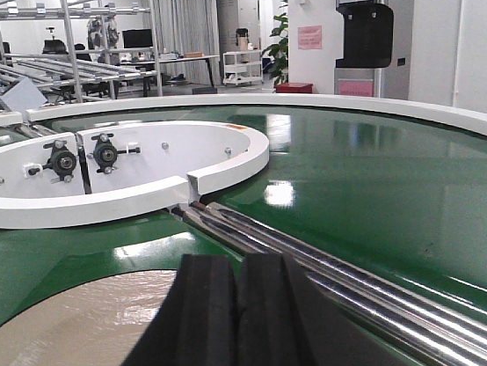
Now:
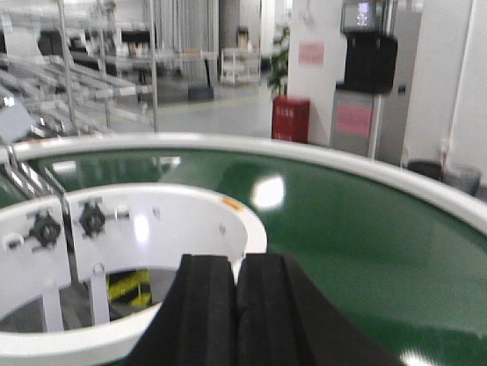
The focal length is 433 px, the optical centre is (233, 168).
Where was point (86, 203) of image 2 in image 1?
[98, 138]
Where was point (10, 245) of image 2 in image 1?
[30, 172]
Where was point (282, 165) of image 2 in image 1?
[286, 112]
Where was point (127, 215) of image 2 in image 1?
[137, 150]
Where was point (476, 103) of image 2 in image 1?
[476, 67]
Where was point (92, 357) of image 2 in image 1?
[112, 215]
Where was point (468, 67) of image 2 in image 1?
[464, 32]
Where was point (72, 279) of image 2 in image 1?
hidden
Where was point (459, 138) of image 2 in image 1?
[462, 104]
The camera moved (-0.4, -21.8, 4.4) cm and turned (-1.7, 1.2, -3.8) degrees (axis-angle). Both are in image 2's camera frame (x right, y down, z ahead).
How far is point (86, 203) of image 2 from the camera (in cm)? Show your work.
In image 1: (98, 138)
Lens distortion: small
With the camera's turn undone = (98, 138) rotated by (1.7, -1.2, 3.8) degrees = (90, 116)
Parallax in y = 116 - 203 = -87 px
Pixels from centre = 116 - 168 = -52 px
Depth = (focal length * move down - pixels from centre * move ahead) / parallax = (433 * (-21.8) - (-52) * 4.4) / (-87) = (-9439.4 - (-228.8)) / (-87) = -9210.6 / (-87) = 105.9 cm
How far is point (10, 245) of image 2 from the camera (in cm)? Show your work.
In image 1: (30, 172)
Lens distortion: small
With the camera's turn undone = (30, 172) rotated by (1.7, -1.2, 3.8) degrees = (19, 145)
Parallax in y = 145 - 245 = -100 px
Pixels from centre = 145 - 168 = -23 px
Depth = (focal length * move down - pixels from centre * move ahead) / parallax = (433 * (-21.8) - (-23) * 4.4) / (-100) = (-9439.4 - (-101.2)) / (-100) = -9338.2 / (-100) = 93.4 cm
